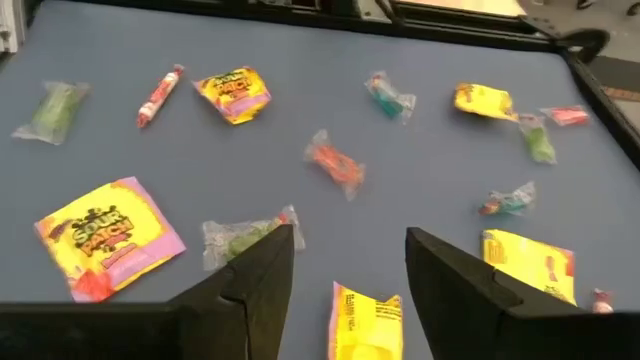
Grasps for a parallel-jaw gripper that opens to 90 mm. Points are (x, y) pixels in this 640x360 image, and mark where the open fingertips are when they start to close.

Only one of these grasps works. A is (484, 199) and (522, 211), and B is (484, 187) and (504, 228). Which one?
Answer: B

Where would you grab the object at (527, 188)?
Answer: [[492, 189], [514, 223]]

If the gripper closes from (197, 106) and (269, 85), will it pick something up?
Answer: Yes

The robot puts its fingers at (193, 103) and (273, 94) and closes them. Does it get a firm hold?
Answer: Yes

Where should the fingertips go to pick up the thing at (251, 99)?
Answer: [[194, 107], [272, 90]]

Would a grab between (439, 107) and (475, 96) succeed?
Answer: No

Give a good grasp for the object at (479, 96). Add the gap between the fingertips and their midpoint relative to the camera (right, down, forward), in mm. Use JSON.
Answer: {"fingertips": [[452, 89], [516, 127]], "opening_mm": 90, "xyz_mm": [200, -92, 400]}

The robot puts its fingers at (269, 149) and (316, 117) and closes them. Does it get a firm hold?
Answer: No

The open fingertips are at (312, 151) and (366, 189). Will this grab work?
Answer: No

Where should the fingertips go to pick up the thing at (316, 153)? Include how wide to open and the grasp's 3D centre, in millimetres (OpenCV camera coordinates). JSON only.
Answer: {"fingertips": [[318, 180], [346, 153]], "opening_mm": 45, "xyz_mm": [10, -15, 315]}

